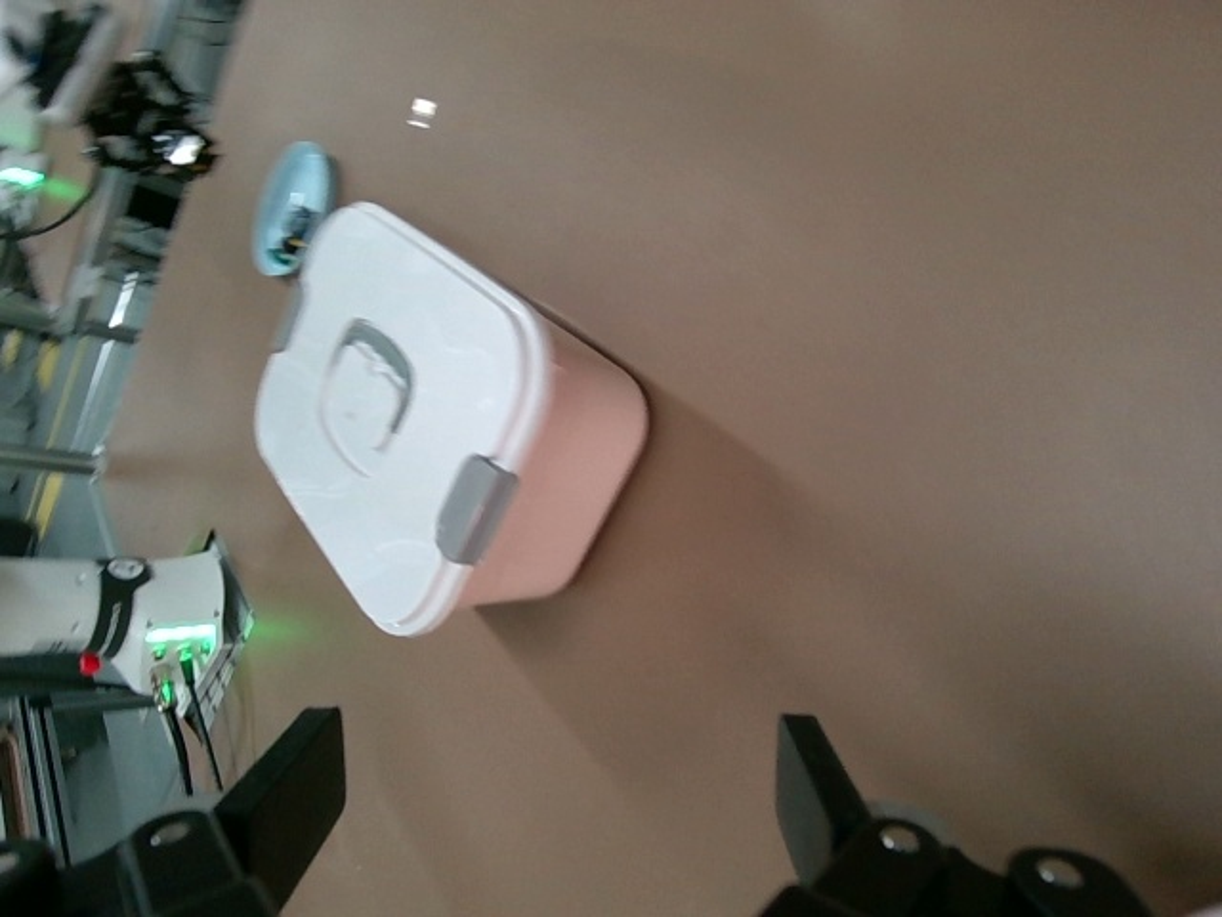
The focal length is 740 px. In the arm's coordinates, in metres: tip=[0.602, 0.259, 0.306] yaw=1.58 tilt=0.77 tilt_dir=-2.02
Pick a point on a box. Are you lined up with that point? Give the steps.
Box: at (411, 449)
Where the gripper would land if lowered straight down: (969, 652)
Gap right in the picture ≈ -0.300 m
Gap up in the picture ≈ 0.133 m
Picture right, in the arm's axes = (cos(yaw), sin(yaw)) = (cos(1.58), sin(1.58)) = (-0.009, 1.000)
Picture up, in the arm's axes = (-sin(yaw), cos(yaw)) = (-1.000, -0.009)
Move = gap right × picture right + gap up × picture up = -0.300 × (-0.009, 1.000) + 0.133 × (-1.000, -0.009) = (-0.130, -0.301) m
New position = tip + move = (0.602, 0.259) + (-0.130, -0.301) = (0.472, -0.042) m
Distance to move = √((-0.130)² + (-0.301)²) = 0.328 m
Lined up (within 0.02 m)? 0.328 ≥ 0.02, so no
